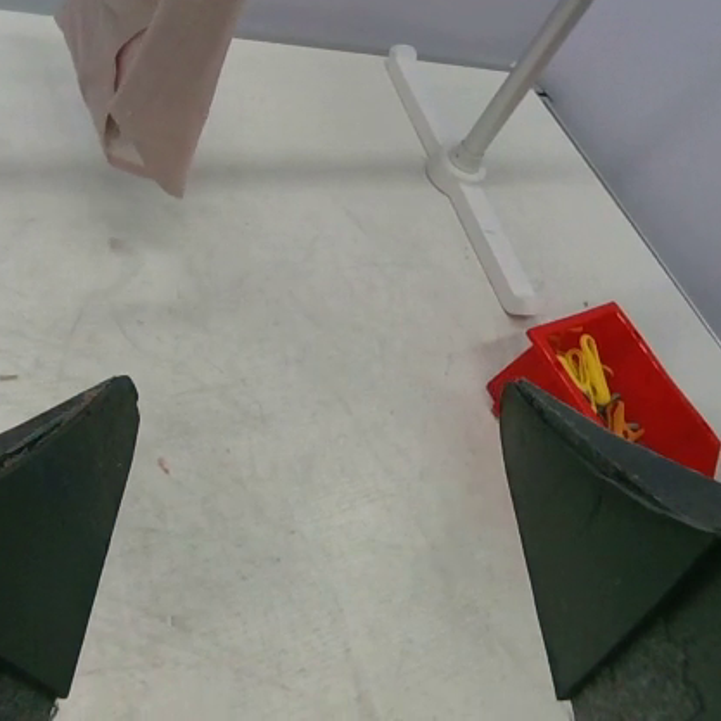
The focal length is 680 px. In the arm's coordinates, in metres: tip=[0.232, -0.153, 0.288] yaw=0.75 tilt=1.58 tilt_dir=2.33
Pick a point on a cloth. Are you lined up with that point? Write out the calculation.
Cloth: pixel (161, 59)
Where the gripper would land if lowered straight down: (111, 656)
Error right in the image ~ -0.059 m, ignoring height (the point only appears right of the landing spot because of the viewpoint)
Error up in the image ~ 0.227 m
Image right, in the arm's axes = (cos(yaw), sin(yaw)) = (cos(0.75), sin(0.75)) = (0.732, 0.682)
Image up, in the arm's axes = (-sin(yaw), cos(yaw)) = (-0.682, 0.732)
Move = error right * image right + error up * image up = -0.059 * (0.732, 0.682) + 0.227 * (-0.682, 0.732) = (-0.198, 0.126) m
Goal = tip + move = (0.232, -0.153) + (-0.198, 0.126) = (0.034, -0.027) m
Length of the move = sqrt((-0.198)**2 + 0.126**2) = 0.235 m
Lined up (within 0.02 m)? 0.235 >= 0.02, so no
